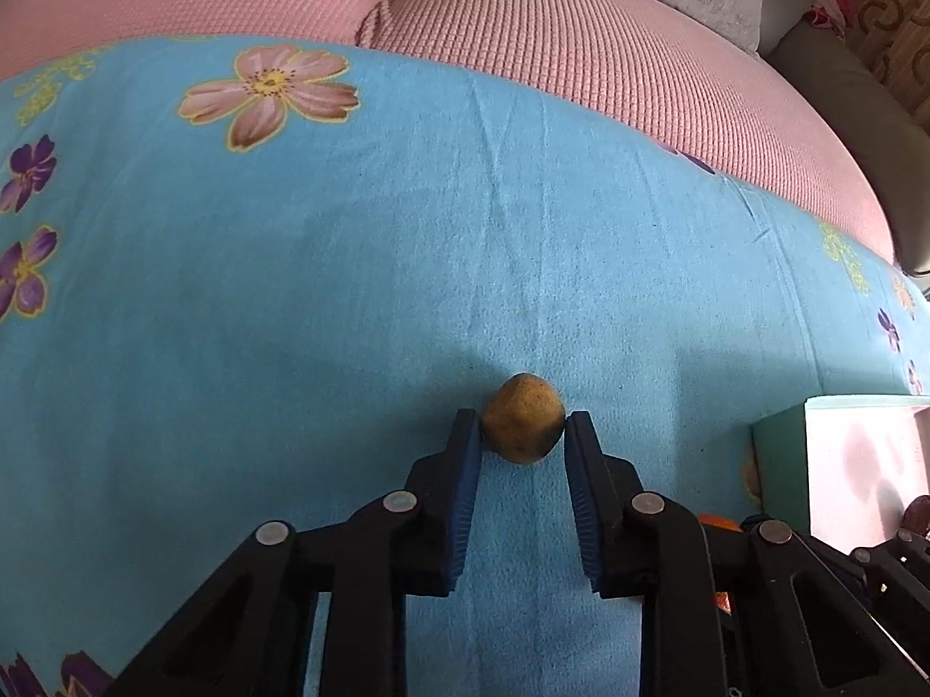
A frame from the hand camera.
<question>Would the blue floral cloth seen at (x=243, y=270) sit on the right once the photo is rotated through 180 degrees?</question>
<answer>Yes.</answer>
<question>Moving sideways at a steady speed, the blue floral cloth seen at (x=243, y=270) would exit the picture slowest by heading which way, left or right?</question>
<answer>Right.</answer>
